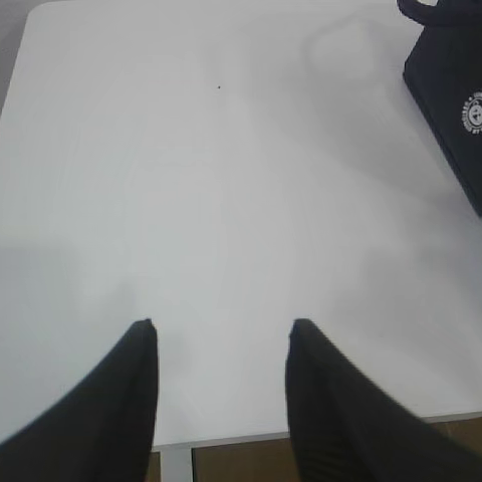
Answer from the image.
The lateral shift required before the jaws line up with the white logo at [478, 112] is 22.1 cm right.
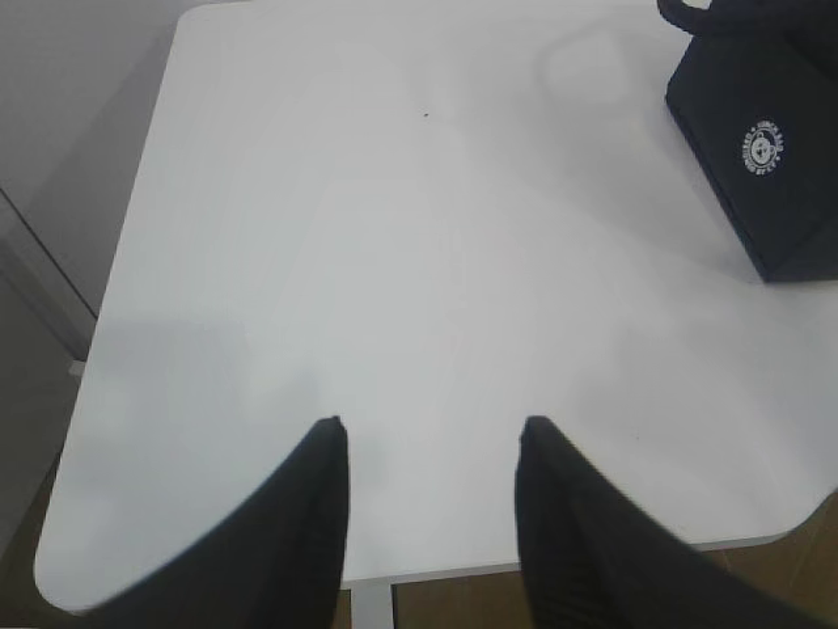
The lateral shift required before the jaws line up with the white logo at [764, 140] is 22.0 cm right.
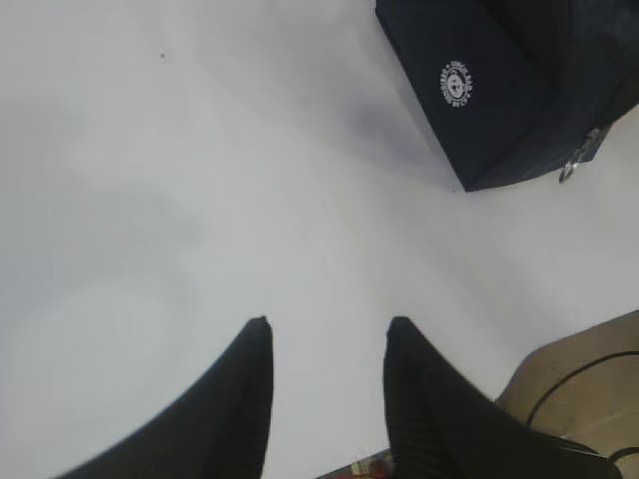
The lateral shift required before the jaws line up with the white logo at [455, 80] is 9.8 cm right.
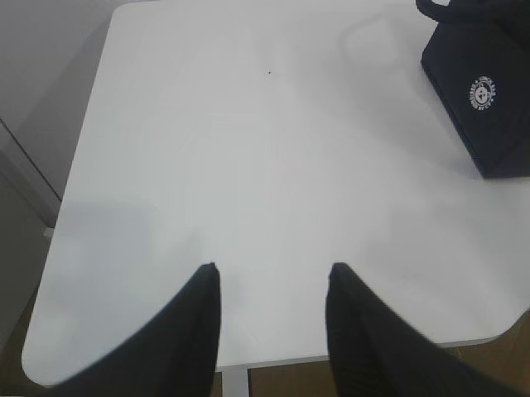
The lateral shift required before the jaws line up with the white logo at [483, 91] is 22.0 cm right.
